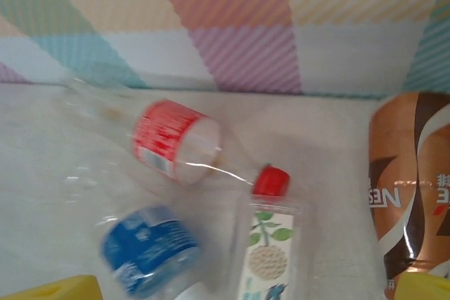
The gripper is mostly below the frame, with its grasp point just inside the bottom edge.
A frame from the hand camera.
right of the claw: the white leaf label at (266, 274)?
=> Yes.
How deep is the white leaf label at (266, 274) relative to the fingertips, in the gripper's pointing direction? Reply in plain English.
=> The white leaf label at (266, 274): 7.7 cm.
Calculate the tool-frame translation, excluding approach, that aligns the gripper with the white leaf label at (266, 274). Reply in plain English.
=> Move 1.3 cm right and 6.9 cm down.
